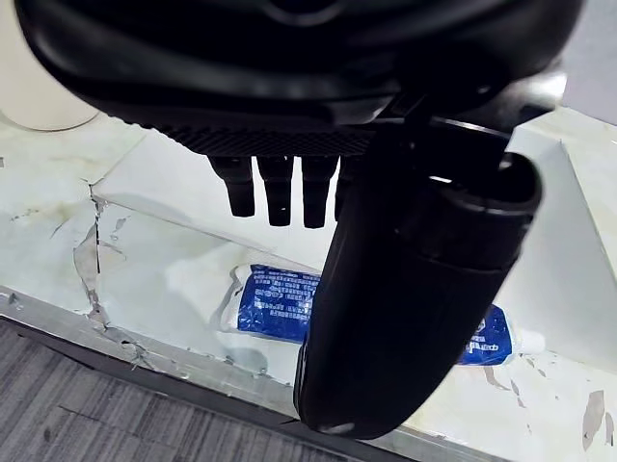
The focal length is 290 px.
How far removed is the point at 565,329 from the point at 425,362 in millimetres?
293

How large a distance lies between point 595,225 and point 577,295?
0.106m

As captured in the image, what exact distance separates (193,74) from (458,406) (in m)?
0.231

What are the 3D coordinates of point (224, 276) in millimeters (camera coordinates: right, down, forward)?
(-75, 25, 227)

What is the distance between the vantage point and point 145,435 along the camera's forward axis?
30.25 inches

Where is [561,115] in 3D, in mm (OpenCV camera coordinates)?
(382, -206, 466)

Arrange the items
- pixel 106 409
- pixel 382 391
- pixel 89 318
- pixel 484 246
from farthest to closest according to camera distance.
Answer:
1. pixel 106 409
2. pixel 89 318
3. pixel 382 391
4. pixel 484 246

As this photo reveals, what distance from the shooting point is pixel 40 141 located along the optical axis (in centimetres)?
25.7

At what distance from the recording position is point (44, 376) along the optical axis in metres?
0.804

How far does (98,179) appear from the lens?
0.258 metres

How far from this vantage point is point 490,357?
18.9 centimetres

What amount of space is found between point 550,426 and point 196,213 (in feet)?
1.033

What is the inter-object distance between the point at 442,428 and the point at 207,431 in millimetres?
816

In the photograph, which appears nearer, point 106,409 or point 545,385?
point 545,385

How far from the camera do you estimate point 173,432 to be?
782mm

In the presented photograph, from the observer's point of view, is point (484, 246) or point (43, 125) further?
point (43, 125)

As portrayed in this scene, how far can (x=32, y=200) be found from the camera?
9.25 inches

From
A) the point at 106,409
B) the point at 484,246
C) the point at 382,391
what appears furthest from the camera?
the point at 106,409

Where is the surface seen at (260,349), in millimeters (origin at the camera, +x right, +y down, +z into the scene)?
(-41, 71, 198)

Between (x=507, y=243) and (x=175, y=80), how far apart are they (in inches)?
2.32

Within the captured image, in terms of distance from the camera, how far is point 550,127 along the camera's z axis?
0.470 meters

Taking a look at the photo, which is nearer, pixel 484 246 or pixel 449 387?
pixel 484 246

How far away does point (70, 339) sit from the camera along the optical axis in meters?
0.195
